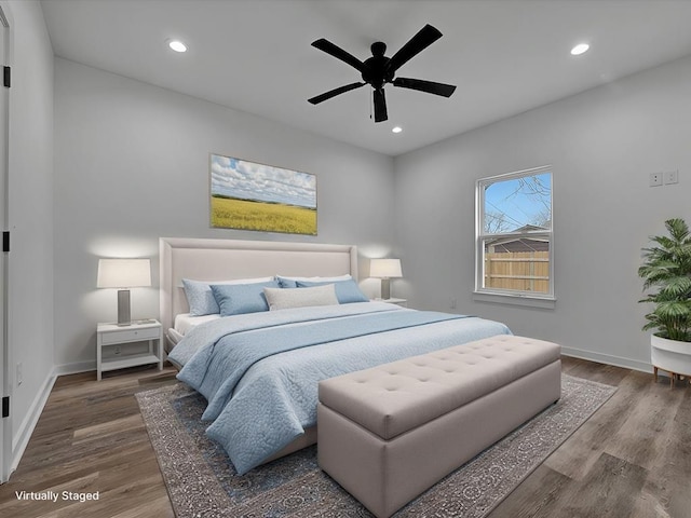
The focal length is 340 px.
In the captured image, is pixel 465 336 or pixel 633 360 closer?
pixel 465 336

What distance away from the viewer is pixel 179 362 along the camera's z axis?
2.63m

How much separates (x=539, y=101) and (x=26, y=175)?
15.4 ft

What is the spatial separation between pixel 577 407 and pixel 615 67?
10.0 feet

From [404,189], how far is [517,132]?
6.19 feet

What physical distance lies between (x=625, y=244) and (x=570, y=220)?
1.86 ft

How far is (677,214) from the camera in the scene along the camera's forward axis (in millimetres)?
3055

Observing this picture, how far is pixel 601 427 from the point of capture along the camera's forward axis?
7.14 ft

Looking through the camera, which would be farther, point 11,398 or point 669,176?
point 669,176

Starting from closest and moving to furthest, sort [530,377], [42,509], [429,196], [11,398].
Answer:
[42,509]
[11,398]
[530,377]
[429,196]

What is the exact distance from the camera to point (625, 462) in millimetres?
1801

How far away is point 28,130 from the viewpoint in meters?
2.19

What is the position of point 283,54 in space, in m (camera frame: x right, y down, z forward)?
(-0.54, -1.79, 2.98)

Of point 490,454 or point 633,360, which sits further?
point 633,360

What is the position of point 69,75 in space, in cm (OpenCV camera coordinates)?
(-254, -170, 314)

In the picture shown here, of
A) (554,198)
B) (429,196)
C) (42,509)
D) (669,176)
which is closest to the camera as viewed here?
(42,509)

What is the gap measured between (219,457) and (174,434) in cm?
44

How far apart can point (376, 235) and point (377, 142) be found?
1.43 m

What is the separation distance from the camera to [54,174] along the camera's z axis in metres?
3.07

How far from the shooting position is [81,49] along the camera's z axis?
9.71ft

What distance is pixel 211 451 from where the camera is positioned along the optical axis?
6.16 feet

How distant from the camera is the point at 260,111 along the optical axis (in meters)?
4.13

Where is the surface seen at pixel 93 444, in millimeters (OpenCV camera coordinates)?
(-1470, 1079, 1985)
